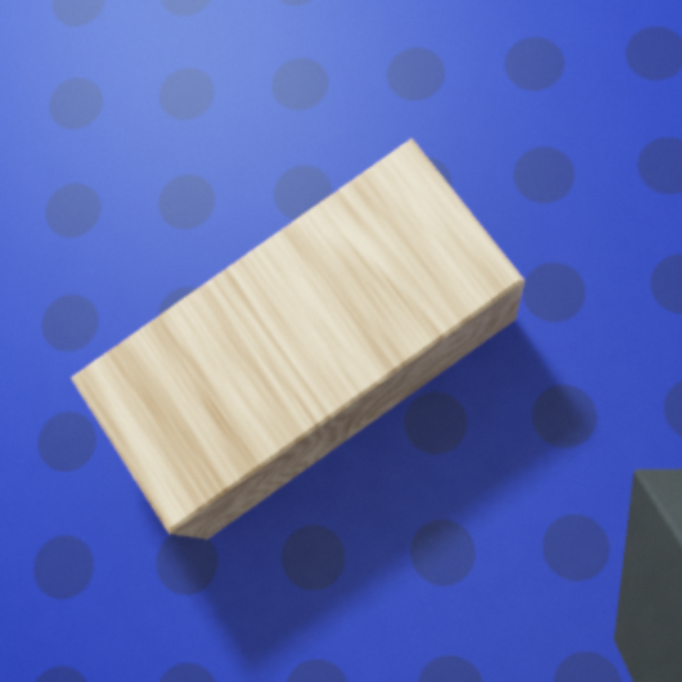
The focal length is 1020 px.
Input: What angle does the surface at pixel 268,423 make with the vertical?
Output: 90 deg.
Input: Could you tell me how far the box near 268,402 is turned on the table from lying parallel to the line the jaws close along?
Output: 35 deg.
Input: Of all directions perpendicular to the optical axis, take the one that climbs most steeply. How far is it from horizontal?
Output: 14 deg.
